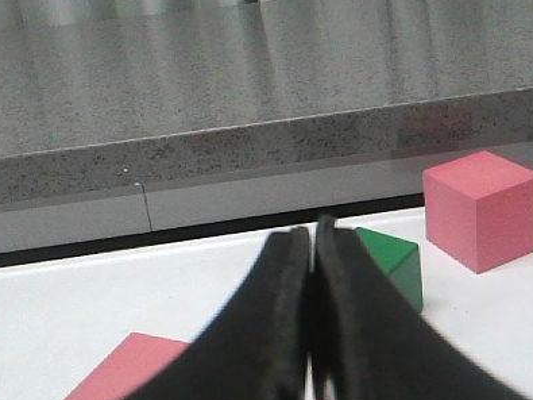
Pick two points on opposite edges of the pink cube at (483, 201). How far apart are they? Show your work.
Physical size ≈ 9.0 cm
Edge pixels: (483, 152), (483, 270)
Apparent size = 270 - 152 = 118 px
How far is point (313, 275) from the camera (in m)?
0.115
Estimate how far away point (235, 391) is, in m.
0.069
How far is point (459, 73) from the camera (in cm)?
59.0
